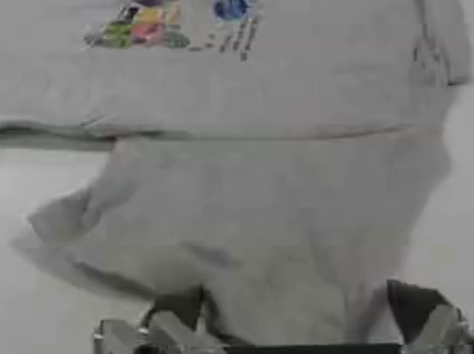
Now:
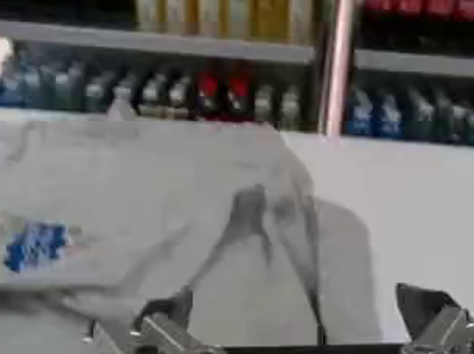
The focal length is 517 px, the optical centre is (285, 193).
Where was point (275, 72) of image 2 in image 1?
out of view
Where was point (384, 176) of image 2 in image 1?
out of view
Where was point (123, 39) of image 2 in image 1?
out of view
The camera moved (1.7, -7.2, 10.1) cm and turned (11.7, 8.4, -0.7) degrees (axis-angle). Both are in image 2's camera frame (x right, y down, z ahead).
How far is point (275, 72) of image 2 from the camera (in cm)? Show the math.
Same point in image 1: out of view, so can't triangulate
Depth by eye ≈ 143.0 cm
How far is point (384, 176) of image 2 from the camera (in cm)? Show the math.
Same point in image 1: out of view, so can't triangulate
Depth by eye ≈ 47.8 cm
